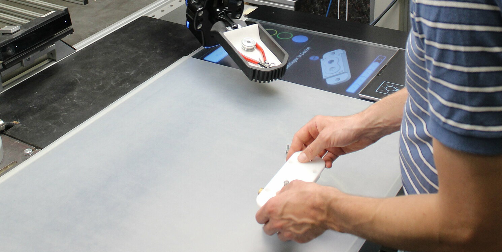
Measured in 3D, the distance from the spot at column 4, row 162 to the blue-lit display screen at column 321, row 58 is 86.7 centimeters.
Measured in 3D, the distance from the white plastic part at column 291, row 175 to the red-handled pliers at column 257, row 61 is 45.3 centimeters.
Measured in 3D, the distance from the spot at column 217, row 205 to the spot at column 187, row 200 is 6.7 centimeters.
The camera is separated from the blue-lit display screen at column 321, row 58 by 184.6 centimeters.
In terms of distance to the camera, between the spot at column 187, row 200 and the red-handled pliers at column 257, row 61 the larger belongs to the red-handled pliers at column 257, row 61.
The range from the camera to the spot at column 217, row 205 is 141.9 centimeters.
